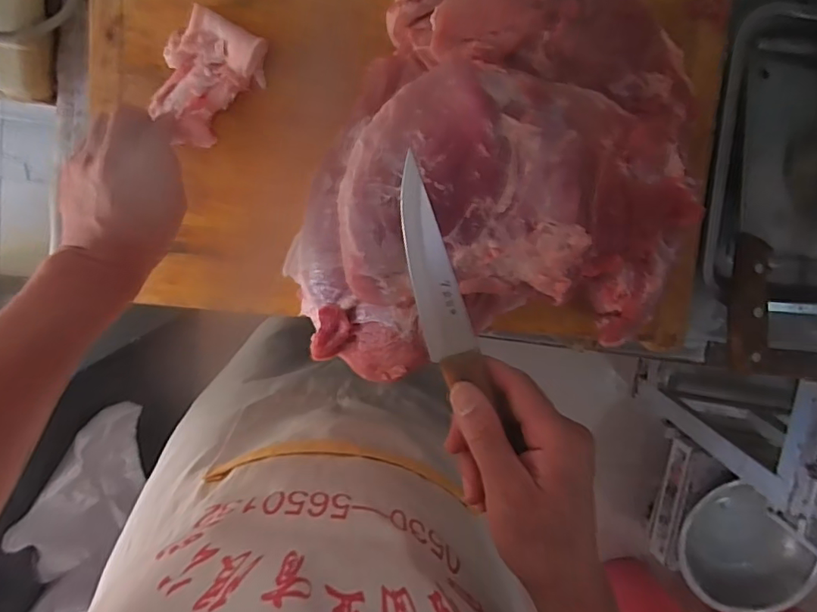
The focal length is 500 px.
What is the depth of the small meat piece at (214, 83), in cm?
45.5
